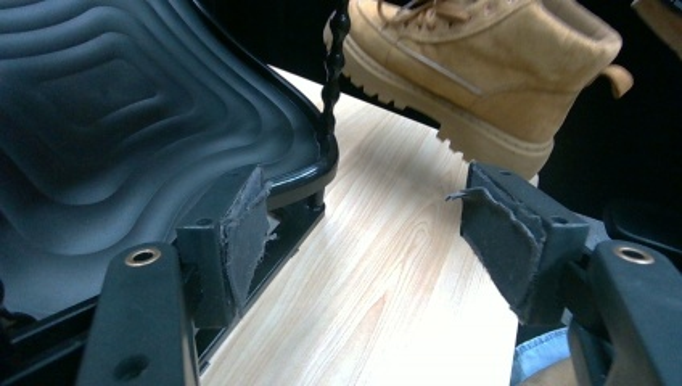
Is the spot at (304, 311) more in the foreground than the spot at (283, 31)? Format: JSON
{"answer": true}
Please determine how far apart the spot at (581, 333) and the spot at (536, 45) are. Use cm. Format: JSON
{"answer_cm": 28.4}
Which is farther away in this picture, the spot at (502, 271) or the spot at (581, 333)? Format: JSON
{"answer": "spot at (502, 271)"}
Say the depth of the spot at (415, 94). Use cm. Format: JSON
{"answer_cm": 35.8}
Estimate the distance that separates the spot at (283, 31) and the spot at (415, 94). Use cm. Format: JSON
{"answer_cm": 121.9}
